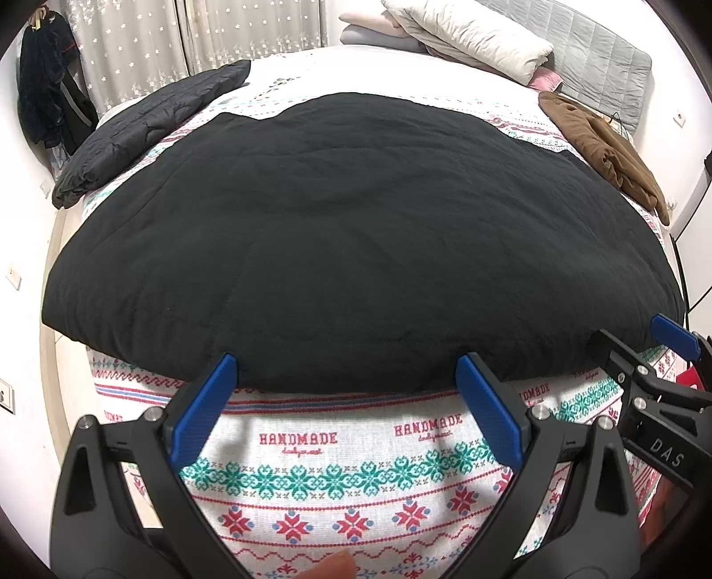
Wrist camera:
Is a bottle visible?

no

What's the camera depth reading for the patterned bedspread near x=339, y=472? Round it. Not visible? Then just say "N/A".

5 in

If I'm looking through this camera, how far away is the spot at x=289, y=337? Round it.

5 in

